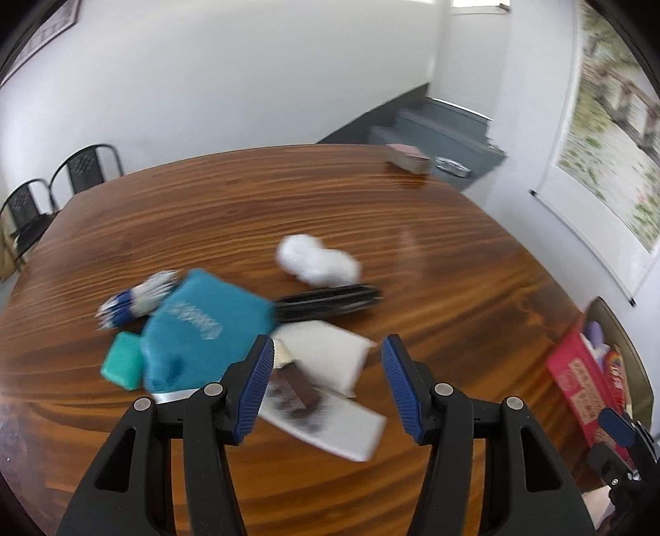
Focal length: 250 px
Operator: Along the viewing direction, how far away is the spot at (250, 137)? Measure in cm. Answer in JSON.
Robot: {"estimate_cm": 152.2}
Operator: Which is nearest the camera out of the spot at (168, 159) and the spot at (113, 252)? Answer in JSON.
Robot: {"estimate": "spot at (113, 252)"}
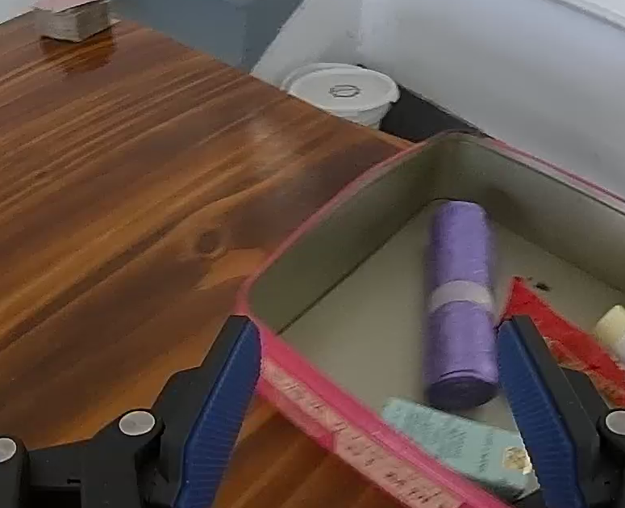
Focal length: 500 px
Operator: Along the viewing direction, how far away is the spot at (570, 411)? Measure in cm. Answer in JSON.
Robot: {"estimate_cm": 7.8}
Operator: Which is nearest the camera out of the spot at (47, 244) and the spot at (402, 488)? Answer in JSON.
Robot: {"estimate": "spot at (402, 488)"}
